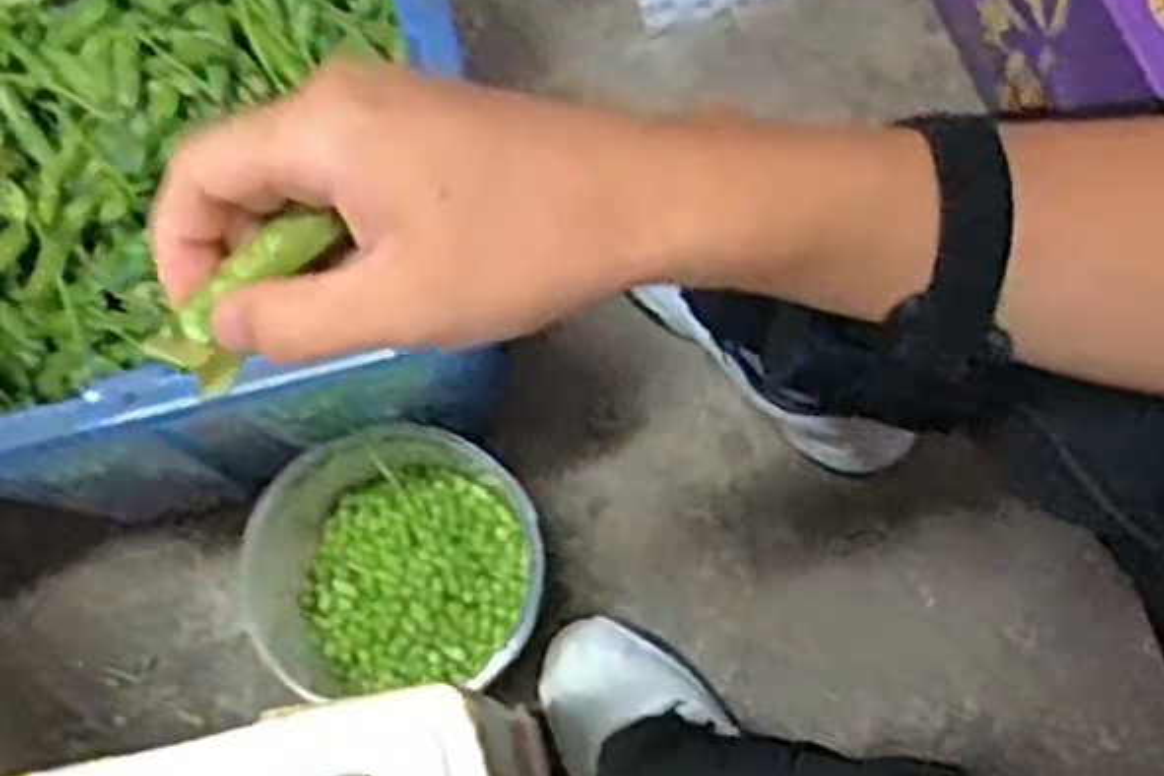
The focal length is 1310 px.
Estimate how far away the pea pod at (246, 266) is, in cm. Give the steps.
Edges: (320, 208), (183, 370)
Real size ≈ 5.6 cm
Size in the image = √((320 − 183)² + (370 − 208)²) = 212 px
Depth = focal length × real size / size in the image = 1310 × 5.6 / 212 = 34.6 cm
